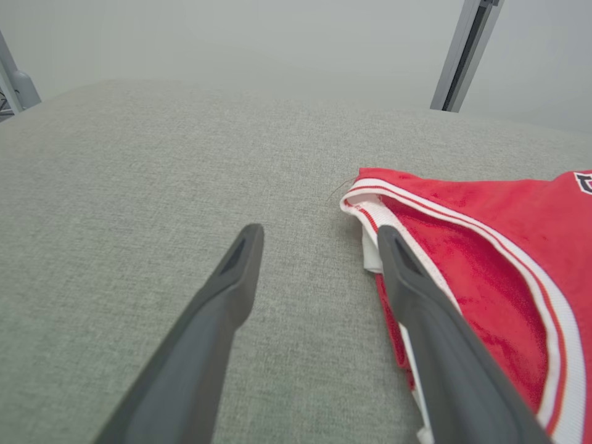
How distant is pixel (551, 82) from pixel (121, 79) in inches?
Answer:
32.2 inches
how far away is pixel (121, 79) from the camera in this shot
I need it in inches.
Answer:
16.9 inches
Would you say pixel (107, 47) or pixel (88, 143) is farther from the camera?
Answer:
pixel (107, 47)
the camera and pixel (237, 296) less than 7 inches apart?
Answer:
yes
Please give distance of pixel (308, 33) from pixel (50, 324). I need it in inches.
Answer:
25.3 inches
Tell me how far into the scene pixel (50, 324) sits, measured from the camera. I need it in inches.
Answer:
6.1 inches
